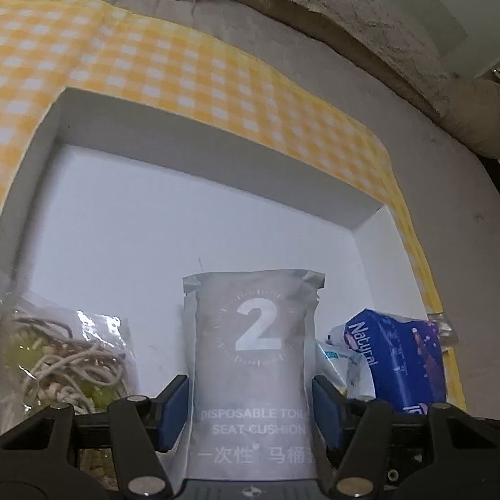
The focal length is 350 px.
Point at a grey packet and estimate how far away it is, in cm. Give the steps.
Location: (247, 324)
Edges: (190, 375), (312, 374)
Apparent size = √((312 - 190)² + (375 - 374)²) = 122 px
True size ≈ 5.3 cm
Depth = focal length · true size / apparent size = 350 · 5.3 / 122 = 15.2 cm
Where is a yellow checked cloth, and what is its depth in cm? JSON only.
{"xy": [24, 59], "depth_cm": 23.3}
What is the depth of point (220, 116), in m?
0.341
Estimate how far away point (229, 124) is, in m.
0.343
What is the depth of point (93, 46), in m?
0.290
